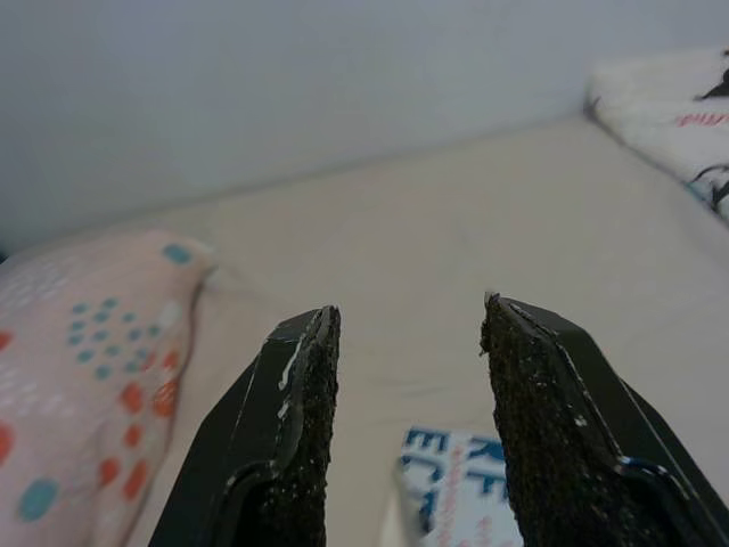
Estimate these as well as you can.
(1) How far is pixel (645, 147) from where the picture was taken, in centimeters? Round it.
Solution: 77 centimeters
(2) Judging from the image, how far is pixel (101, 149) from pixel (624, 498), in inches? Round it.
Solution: 40 inches
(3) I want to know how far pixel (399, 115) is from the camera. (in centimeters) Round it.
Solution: 91 centimeters
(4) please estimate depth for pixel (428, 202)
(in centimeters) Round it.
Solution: 80 centimeters
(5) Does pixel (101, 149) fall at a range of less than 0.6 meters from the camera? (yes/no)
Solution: No
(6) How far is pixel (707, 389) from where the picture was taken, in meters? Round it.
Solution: 0.44 meters
